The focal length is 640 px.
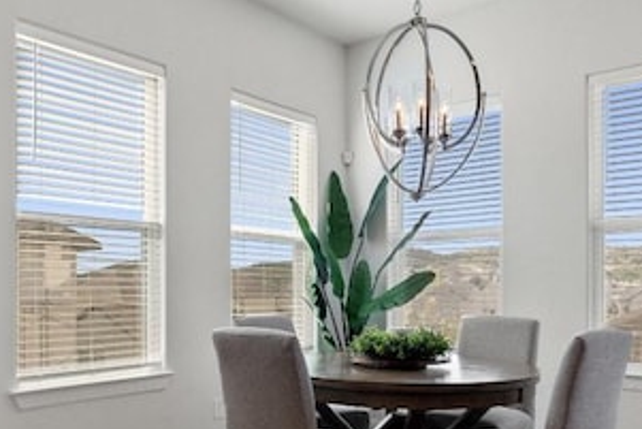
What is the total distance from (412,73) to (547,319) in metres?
2.03

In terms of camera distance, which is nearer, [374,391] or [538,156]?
[374,391]

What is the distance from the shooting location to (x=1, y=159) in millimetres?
2938

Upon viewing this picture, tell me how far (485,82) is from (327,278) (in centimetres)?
167

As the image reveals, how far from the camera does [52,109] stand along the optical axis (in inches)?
126

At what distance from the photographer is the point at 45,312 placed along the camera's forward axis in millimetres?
3074

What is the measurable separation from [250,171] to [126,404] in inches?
68.2

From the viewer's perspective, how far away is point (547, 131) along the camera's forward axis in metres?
4.18

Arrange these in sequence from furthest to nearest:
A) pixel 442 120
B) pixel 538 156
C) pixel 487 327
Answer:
pixel 538 156 > pixel 487 327 > pixel 442 120

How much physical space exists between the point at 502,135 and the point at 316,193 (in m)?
1.35

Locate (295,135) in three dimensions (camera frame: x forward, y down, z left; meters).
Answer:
(4.79, -0.55, 0.20)

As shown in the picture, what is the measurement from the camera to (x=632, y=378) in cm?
371

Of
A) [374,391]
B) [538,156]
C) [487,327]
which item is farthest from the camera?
[538,156]

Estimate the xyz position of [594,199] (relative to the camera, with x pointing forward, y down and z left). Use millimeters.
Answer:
(4005, -67, -1617)

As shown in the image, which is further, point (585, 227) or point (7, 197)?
point (585, 227)

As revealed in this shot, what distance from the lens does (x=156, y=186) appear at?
3.66 meters

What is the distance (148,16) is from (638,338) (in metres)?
3.33

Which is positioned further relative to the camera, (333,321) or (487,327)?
(333,321)

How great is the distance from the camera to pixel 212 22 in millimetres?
4091

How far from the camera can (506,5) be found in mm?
4452

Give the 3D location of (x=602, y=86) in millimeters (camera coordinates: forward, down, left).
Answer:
(4084, -733, -1659)

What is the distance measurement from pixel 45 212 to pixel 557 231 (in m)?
2.95

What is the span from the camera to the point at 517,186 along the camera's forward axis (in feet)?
13.9
